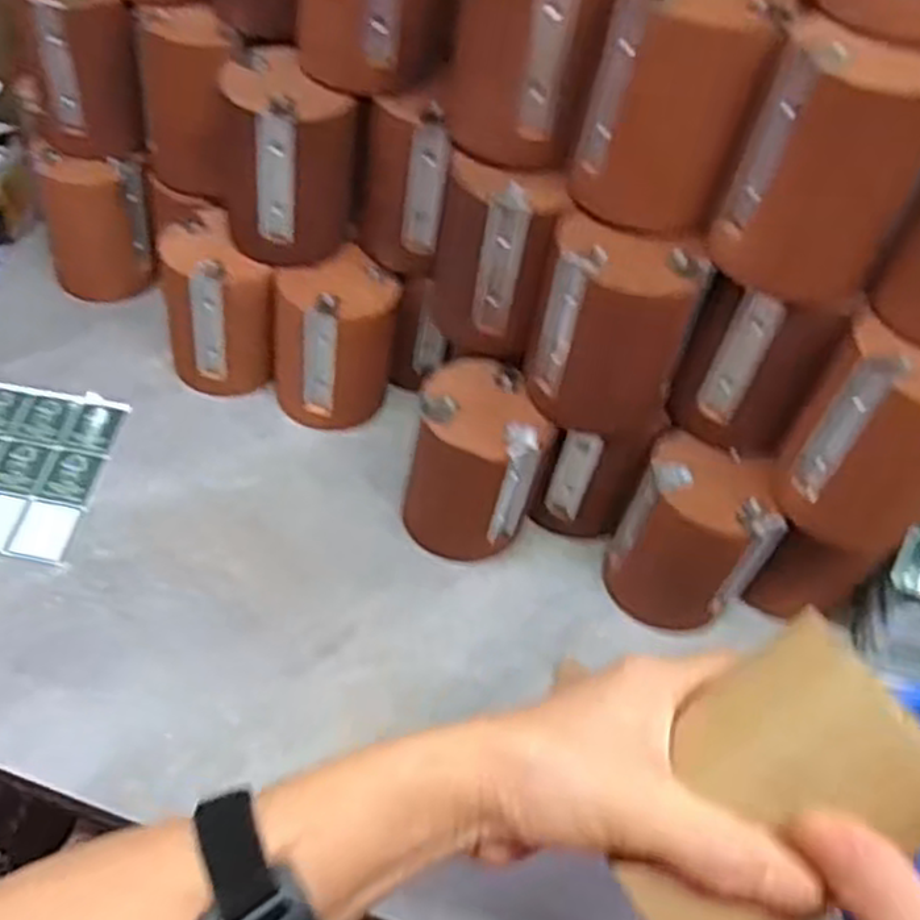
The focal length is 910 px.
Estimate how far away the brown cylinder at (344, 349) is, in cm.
61.6
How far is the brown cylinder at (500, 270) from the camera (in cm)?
51.9
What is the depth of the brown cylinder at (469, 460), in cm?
55.5
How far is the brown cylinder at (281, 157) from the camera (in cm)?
56.4
